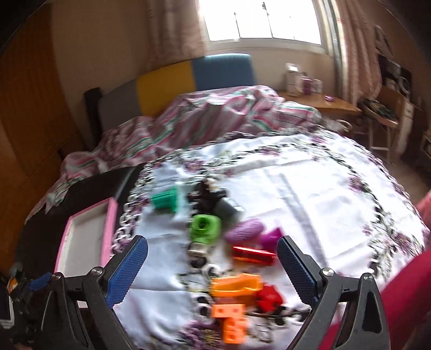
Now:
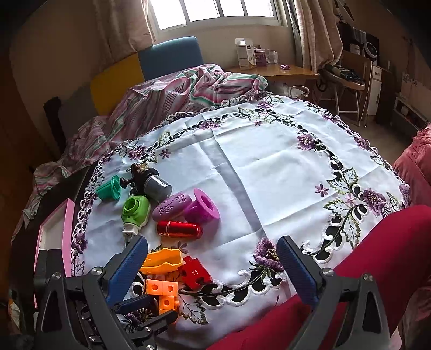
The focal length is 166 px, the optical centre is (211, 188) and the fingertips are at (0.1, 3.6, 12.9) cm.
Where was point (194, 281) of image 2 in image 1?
[269, 305]
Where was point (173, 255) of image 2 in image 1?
[250, 280]
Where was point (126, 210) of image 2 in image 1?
[197, 229]
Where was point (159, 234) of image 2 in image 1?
[232, 258]
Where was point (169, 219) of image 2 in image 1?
[243, 244]
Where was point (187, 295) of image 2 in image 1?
[257, 317]
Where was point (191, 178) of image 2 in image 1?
[260, 205]
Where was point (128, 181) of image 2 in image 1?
[193, 196]
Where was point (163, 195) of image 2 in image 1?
[235, 219]
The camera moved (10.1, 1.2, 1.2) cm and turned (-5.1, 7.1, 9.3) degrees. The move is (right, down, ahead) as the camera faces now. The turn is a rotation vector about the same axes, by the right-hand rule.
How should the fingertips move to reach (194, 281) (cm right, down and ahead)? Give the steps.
Same point in image 1: (269, 305)
Lens distortion: too large to triangulate
Estimated depth ≈ 18.2 cm
Right of the camera ≈ -2.1 cm
Down from the camera ≈ 11.7 cm
Offset = (right, down, depth) - fingertips = (-2.1, 11.7, 18.2) - (0.1, 3.6, 12.9) = (-2.2, 8.1, 5.3) cm
Between the fingers? no
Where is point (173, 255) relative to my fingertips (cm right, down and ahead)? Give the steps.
Same point in image 1: (250, 280)
Lens distortion: too large to triangulate
Estimated depth ≈ 21.2 cm
Right of the camera ≈ -5.3 cm
Down from the camera ≈ 9.3 cm
Offset = (right, down, depth) - fingertips = (-5.3, 9.3, 21.2) - (0.1, 3.6, 12.9) = (-5.4, 5.7, 8.3) cm
Between the fingers? no
